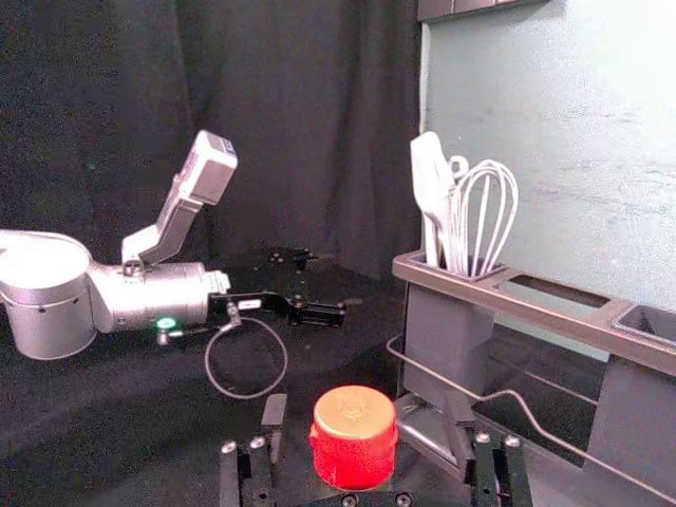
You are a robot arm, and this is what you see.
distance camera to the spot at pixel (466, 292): 29 cm
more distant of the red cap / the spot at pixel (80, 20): the spot at pixel (80, 20)
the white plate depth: not in frame
